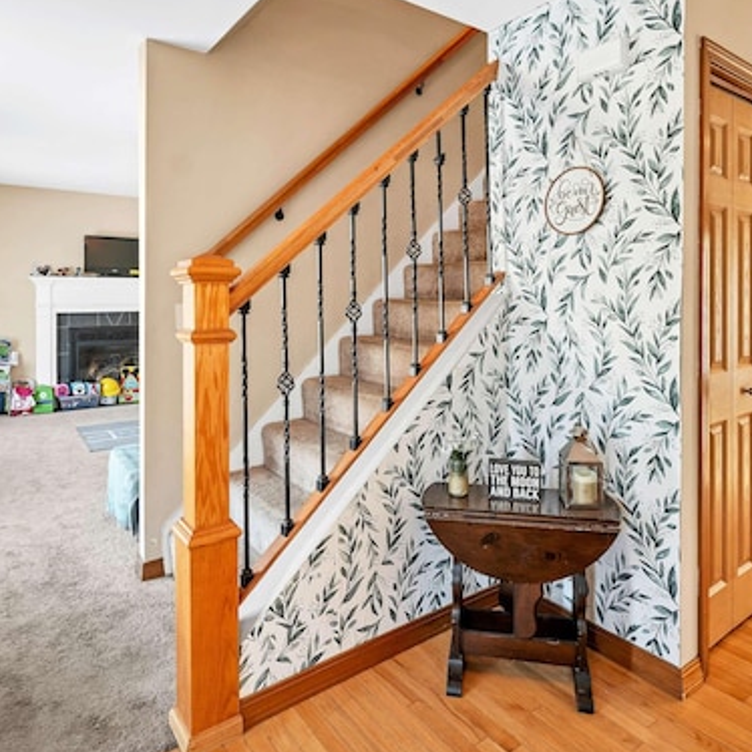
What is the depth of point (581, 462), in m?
2.02
